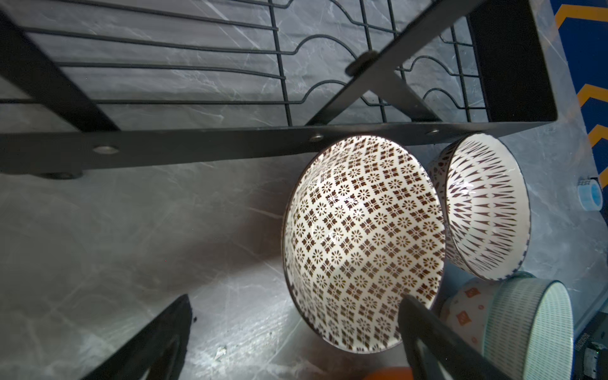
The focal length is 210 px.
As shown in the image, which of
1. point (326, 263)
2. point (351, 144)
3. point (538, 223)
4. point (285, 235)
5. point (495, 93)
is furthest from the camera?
point (538, 223)

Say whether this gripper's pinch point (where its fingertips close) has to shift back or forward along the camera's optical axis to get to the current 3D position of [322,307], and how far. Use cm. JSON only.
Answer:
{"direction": "forward", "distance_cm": 3.5}

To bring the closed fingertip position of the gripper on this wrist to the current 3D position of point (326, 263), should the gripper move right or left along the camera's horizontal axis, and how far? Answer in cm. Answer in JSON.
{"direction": "right", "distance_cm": 2.3}

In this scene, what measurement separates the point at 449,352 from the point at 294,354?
125mm

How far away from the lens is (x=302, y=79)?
18.4 cm

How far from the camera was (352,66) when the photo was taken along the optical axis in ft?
0.272

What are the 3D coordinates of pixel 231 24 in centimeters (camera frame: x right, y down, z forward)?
(-5.1, -11.8, 16.7)

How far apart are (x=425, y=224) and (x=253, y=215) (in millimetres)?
125

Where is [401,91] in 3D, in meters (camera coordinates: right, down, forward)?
(0.050, -0.042, 0.101)

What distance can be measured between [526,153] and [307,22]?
0.375 metres

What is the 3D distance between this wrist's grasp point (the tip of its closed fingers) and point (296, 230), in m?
0.063

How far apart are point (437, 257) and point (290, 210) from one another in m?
0.111

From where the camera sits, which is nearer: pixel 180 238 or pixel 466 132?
pixel 180 238

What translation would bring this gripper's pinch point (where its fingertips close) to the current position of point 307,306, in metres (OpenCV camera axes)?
(0.007, 0.009, 0.019)

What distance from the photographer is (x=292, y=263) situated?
0.403 ft

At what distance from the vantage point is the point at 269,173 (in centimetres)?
16.9

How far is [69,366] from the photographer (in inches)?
4.55

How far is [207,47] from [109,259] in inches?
5.82

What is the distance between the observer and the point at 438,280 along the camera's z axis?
0.458 feet

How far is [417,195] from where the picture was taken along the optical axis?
15.1 centimetres

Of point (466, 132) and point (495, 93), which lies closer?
point (466, 132)

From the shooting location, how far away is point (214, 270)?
147 mm

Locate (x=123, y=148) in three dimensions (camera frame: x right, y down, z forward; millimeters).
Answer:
(-76, -15, 94)

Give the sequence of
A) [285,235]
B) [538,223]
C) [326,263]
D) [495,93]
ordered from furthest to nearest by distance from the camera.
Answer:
[538,223]
[495,93]
[326,263]
[285,235]

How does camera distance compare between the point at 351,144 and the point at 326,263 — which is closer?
the point at 351,144

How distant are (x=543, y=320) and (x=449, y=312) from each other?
6.1 centimetres

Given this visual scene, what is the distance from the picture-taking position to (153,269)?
13.4 centimetres
